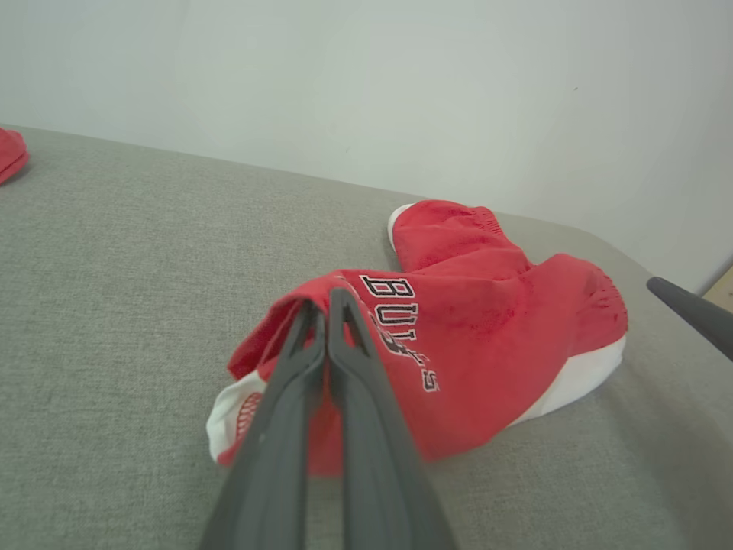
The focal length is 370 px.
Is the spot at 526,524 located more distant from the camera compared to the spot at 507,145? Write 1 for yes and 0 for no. 0
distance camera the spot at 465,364 19.9 centimetres or so.
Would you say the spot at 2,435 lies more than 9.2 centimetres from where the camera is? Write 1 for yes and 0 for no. 1
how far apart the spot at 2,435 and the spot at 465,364 About 21.4 centimetres apart.
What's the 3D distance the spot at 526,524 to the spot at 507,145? ~70.3 centimetres
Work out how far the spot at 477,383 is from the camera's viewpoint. Roughly 19.9 centimetres from the viewpoint.
